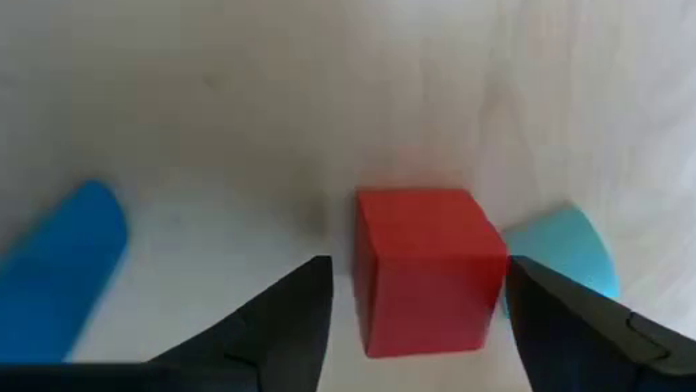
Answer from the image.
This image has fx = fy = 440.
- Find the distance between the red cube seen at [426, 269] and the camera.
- 0.091 meters
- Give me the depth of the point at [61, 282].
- 0.093 meters
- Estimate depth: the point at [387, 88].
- 0.100 meters
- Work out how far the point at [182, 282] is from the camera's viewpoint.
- 0.120 meters
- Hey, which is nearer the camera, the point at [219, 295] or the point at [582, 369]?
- the point at [582, 369]
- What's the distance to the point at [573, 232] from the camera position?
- 0.118 meters
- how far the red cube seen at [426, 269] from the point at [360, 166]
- 0.032 meters
